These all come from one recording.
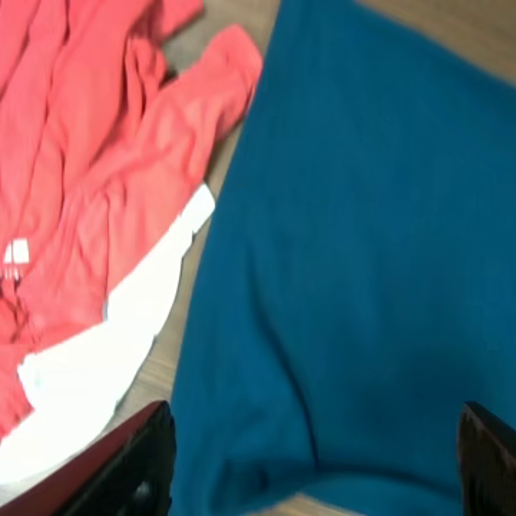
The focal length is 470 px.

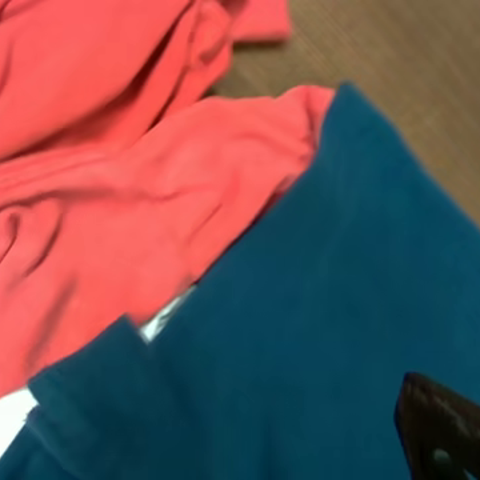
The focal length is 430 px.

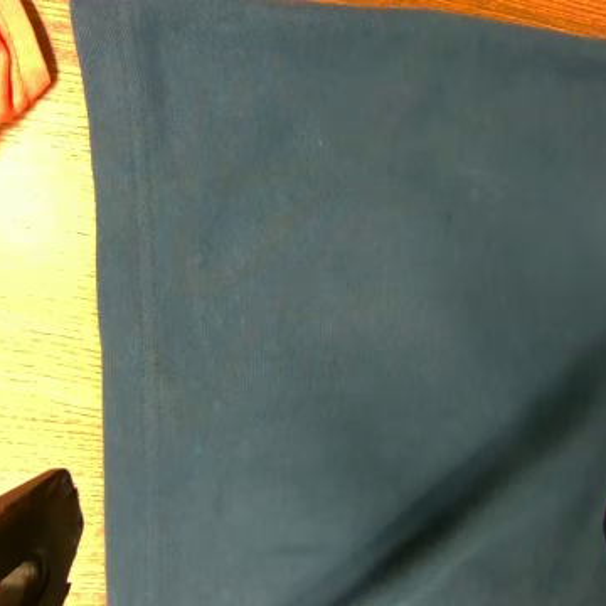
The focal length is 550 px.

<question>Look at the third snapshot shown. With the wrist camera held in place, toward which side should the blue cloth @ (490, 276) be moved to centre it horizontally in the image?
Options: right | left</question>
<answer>left</answer>
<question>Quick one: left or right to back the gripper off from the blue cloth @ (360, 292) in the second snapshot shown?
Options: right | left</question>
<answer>left</answer>
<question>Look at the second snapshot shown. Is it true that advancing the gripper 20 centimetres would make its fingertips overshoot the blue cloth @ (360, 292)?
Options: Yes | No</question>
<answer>Yes</answer>
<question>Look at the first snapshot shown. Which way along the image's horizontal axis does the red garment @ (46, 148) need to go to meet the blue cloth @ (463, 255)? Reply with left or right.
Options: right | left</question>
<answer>right</answer>
